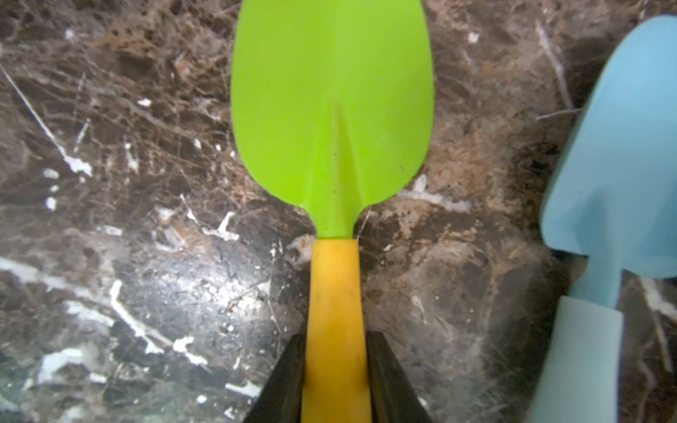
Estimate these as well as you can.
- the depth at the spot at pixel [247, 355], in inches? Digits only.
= 3.9
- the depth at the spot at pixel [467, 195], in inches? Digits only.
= 3.9
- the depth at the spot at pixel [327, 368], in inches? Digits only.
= 2.8
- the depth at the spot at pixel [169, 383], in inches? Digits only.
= 3.8
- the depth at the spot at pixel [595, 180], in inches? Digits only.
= 3.5
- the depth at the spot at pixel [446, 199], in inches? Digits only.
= 3.9
